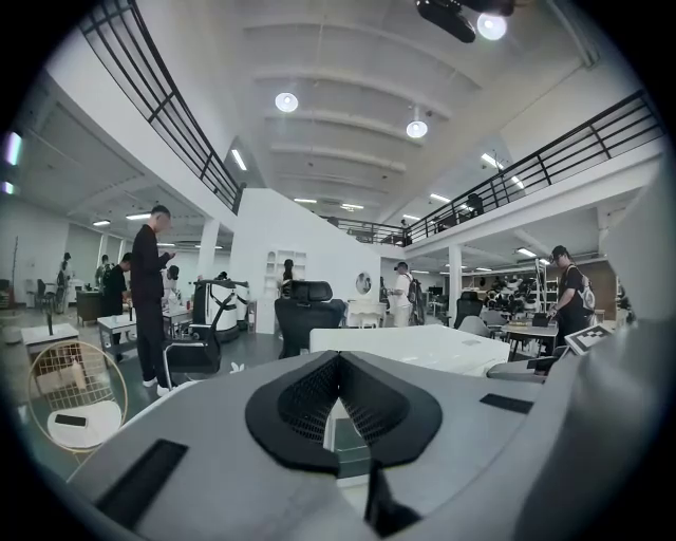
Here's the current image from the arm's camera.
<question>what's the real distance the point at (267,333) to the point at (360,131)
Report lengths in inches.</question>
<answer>276.5 in</answer>
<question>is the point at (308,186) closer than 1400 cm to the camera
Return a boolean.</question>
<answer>true</answer>
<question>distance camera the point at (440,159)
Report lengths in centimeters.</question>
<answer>425.1 cm</answer>
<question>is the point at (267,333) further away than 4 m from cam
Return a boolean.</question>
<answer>false</answer>
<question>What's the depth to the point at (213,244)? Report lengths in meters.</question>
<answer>2.978 m</answer>
